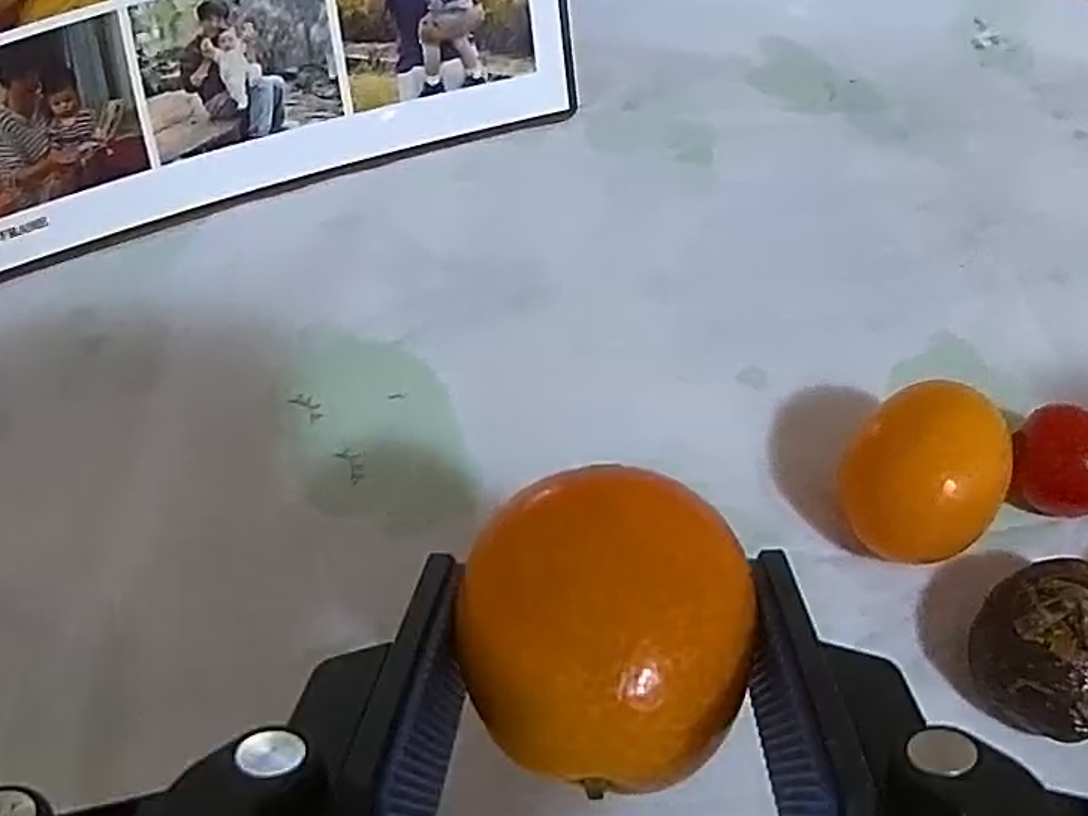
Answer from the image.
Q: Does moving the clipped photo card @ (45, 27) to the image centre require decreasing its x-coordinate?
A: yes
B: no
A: B
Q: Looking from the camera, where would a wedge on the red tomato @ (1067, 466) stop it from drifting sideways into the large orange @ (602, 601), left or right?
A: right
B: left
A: B
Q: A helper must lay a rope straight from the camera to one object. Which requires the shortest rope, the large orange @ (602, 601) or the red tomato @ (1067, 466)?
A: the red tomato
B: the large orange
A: B
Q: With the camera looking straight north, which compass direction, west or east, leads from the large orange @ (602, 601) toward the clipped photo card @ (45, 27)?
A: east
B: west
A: B
